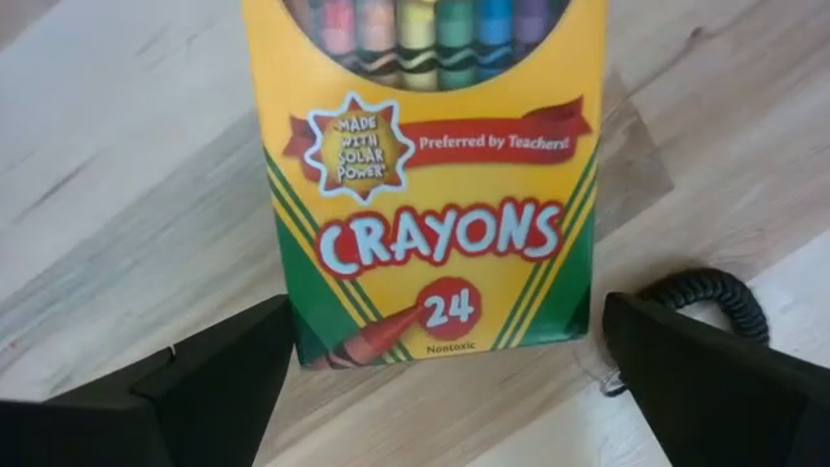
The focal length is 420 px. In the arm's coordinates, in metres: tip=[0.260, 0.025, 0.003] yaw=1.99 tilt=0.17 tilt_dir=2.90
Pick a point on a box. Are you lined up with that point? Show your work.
Box: at (428, 97)
Spot straight below the gripper: (456, 310)
Offset right in the picture ~ -0.010 m
Offset up in the picture ~ 0.051 m
Picture right, in the arm's axes = (cos(yaw), sin(yaw)) = (cos(1.99), sin(1.99)) = (-0.407, 0.913)
Picture up, in the arm's axes = (-sin(yaw), cos(yaw)) = (-0.913, -0.407)
Move = offset right * picture right + offset up * picture up = -0.010 * (-0.407, 0.913) + 0.051 * (-0.913, -0.407) = (-0.042, -0.030) m
Goal = tip + move = (0.260, 0.025) + (-0.042, -0.030) = (0.218, -0.005) m
Length of the move = sqrt((-0.042)**2 + (-0.030)**2) = 0.052 m
Lined up (within 0.02 m)? 0.052 >= 0.02, so no
